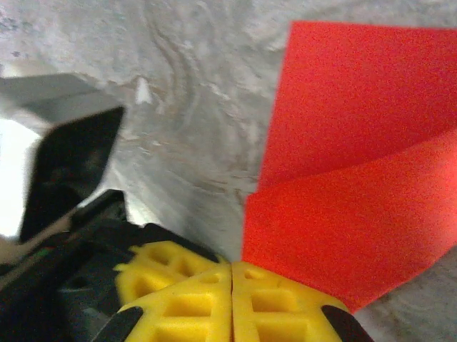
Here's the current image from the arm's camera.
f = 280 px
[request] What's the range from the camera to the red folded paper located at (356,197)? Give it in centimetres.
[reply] 7.9
